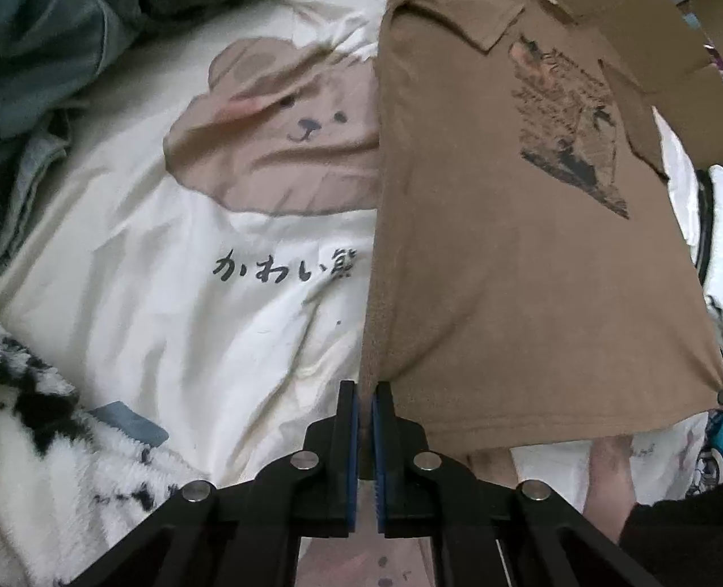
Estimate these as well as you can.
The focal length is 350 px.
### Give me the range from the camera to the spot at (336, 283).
Roughly 21.9 cm from the viewpoint.

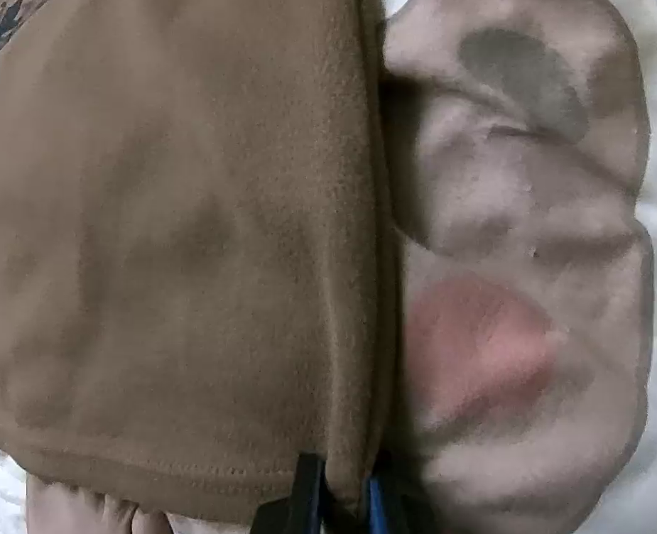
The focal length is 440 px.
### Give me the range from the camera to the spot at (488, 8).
Roughly 9.0 cm from the viewpoint.

